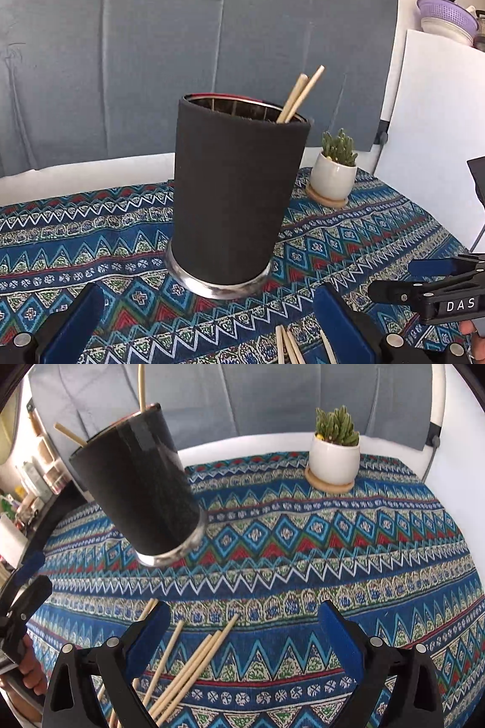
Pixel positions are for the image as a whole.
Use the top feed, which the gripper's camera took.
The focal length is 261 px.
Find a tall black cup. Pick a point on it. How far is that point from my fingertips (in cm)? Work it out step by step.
Where the fingertips would meet: at (207, 280), depth: about 13.1 cm
Tall black cup: at (234, 190), depth: about 18.2 cm
Ahead = object depth - fingertip depth = 18.2 - 13.1 = 5.1 cm
Right of the fingertips: about 1.9 cm
Down from the fingertips: about -5.0 cm
Total distance = sqrt(ahead^2 + right^2 + down^2) = sqrt(5.1^2 + 1.9^2 + (-5.0)^2) = 7.4 cm
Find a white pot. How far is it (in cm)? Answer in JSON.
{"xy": [334, 173], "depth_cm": 38.1}
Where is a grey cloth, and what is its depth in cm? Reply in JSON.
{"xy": [124, 43], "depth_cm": 34.0}
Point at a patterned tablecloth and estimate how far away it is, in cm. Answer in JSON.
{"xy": [39, 258], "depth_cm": 24.2}
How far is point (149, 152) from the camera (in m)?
0.48
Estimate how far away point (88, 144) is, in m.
0.42
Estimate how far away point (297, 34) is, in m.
0.43
